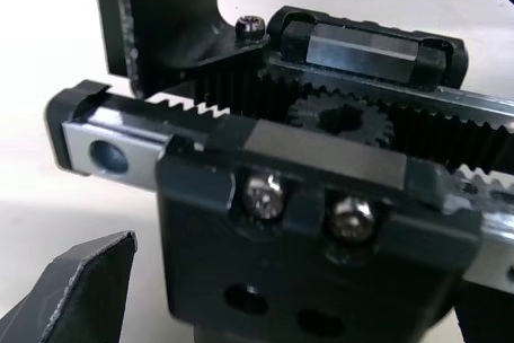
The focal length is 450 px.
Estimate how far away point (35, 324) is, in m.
0.063
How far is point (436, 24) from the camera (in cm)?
27.4
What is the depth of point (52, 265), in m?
0.073
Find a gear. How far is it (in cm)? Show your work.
Pixel: (348, 117)
Edge pixels: (293, 104), (393, 129)
Size in the image = sqrt((393 - 293)^2 + (129 - 104)^2) = 103 px
Physical size: about 1.6 cm
Distance = focal length * physical size / size in the image = 450 * 1.6 / 103 = 7.0 cm
